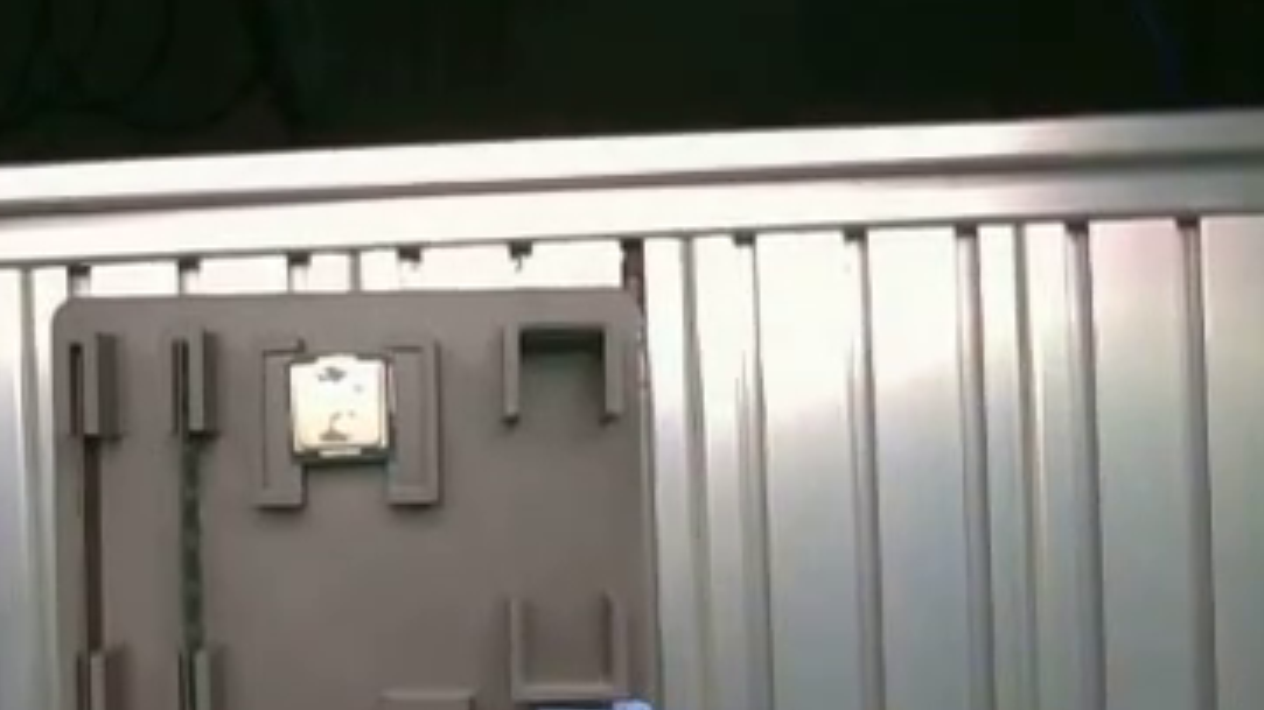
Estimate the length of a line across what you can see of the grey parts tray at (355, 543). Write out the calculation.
Real span: about 20.5 cm
Edges: (60, 606), (648, 591)
Span in the image = sqrt((648 - 60)^2 + (606 - 591)^2) = 588 px
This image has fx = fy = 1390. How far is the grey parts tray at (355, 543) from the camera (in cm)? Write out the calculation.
Distance from the camera = focal length * real span / span in the image = 1390 * 20.5 / 588 = 48.5 cm
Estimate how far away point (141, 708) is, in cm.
48.8
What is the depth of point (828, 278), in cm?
49.7
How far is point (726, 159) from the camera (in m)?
0.49
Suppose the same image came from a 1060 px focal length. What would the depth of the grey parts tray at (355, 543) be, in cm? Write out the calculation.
Distance from the camera = focal length * real span / span in the image = 1060 * 20.5 / 588 = 37.0 cm
